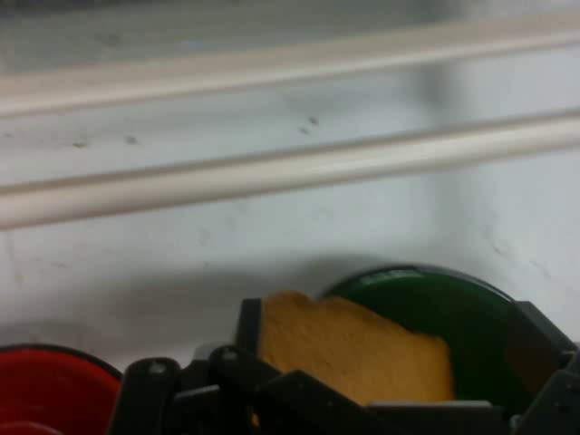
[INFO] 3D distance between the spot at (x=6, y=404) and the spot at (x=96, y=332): 2.4 inches
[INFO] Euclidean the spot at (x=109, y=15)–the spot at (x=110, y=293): 7.2 inches
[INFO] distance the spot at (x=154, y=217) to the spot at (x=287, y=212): 3.3 inches
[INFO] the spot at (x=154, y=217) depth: 13.8 inches
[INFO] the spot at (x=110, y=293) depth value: 13.5 inches
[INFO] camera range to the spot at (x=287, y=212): 13.9 inches
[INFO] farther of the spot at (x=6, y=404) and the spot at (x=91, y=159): the spot at (x=91, y=159)
